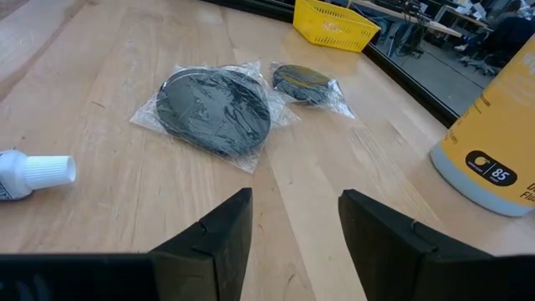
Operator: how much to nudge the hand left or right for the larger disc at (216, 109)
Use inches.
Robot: Left by 2.2in
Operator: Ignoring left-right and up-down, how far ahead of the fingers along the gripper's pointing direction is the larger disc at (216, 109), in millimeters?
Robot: 127mm
